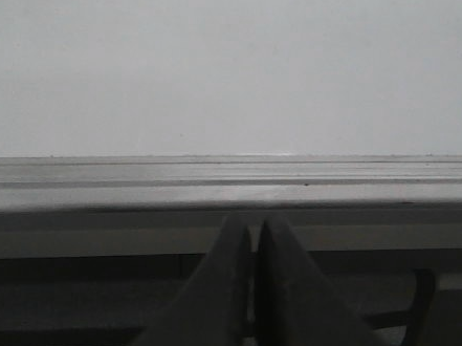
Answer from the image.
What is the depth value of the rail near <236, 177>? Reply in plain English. Relative to the camera, the rail near <236, 177> sits at a depth of 7.8 inches.
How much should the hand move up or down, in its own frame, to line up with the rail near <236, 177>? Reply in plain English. The up/down move of the end effector in its own frame that lines it up with the rail near <236, 177> is 0.9 inches down.
